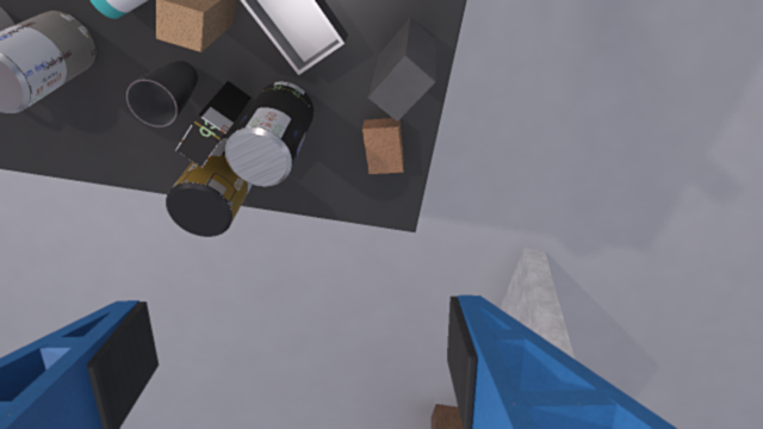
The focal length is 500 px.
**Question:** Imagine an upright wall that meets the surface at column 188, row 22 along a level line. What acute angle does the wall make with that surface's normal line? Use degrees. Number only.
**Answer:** 0

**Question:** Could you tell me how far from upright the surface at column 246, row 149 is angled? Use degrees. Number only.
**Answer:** 90

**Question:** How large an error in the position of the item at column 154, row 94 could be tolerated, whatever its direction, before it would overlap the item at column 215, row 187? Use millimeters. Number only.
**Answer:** 56

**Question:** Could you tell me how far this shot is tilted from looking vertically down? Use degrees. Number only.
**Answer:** 37

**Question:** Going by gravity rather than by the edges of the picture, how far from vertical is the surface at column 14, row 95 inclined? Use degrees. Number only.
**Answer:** 90

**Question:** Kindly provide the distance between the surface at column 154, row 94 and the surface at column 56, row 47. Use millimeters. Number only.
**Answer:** 97

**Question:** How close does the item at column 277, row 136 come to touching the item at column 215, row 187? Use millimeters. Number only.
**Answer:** 43

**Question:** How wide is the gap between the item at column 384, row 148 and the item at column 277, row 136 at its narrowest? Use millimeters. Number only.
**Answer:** 59

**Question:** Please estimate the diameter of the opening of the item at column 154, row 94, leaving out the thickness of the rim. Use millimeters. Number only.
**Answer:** 49

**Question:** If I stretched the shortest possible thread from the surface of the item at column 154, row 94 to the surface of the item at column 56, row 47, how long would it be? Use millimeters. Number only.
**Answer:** 70

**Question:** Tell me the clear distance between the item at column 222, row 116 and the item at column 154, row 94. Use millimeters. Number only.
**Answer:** 17

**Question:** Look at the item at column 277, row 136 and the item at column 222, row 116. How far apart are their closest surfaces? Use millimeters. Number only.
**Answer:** 8

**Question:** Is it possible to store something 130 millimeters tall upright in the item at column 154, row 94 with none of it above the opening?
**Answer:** No

